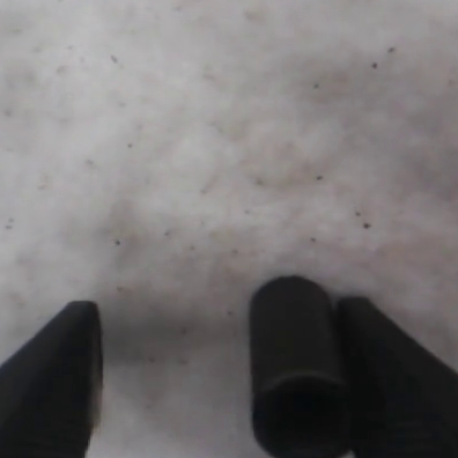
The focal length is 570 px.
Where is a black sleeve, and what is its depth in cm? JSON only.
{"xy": [298, 379], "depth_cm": 8.8}
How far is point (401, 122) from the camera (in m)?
0.106
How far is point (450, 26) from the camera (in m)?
0.101
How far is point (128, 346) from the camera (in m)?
0.123
